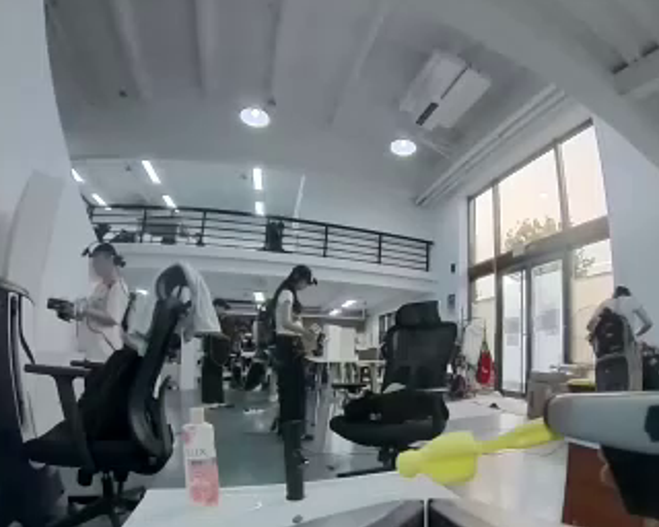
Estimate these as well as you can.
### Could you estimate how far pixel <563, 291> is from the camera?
349.0 centimetres

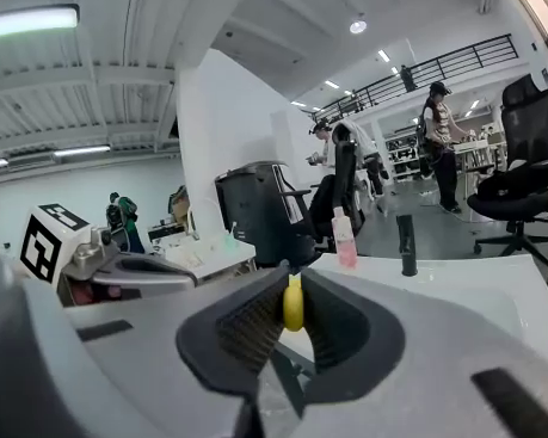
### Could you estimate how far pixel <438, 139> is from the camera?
136.6 centimetres

